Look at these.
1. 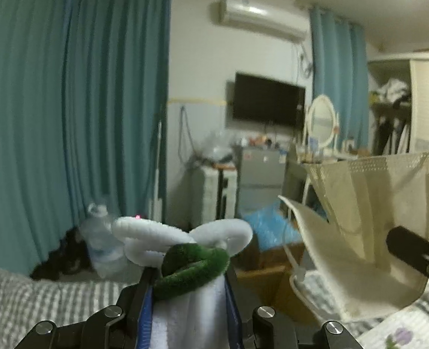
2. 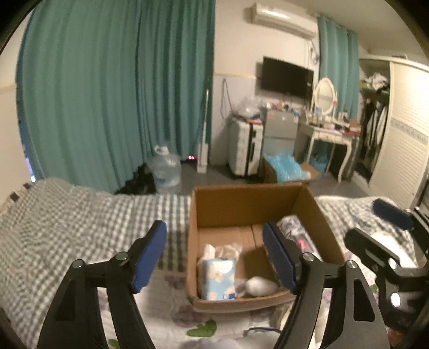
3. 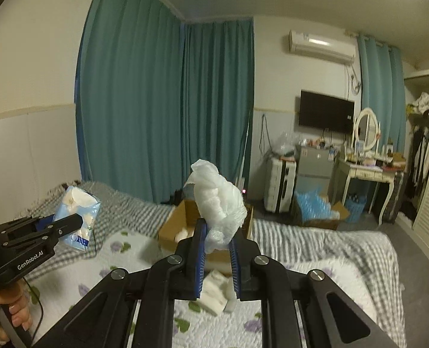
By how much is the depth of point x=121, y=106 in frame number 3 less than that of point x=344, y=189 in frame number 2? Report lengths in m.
0.44 m
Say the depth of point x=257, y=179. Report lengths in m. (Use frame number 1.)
1.78 m
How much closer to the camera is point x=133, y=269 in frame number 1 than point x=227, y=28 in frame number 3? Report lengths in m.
0.43 m
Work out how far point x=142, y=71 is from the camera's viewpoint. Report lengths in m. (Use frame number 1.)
1.81 m
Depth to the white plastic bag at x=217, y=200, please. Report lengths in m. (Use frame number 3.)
0.11 m
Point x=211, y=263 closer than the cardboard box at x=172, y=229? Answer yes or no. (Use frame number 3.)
yes
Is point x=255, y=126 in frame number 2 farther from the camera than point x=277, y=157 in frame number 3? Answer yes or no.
no
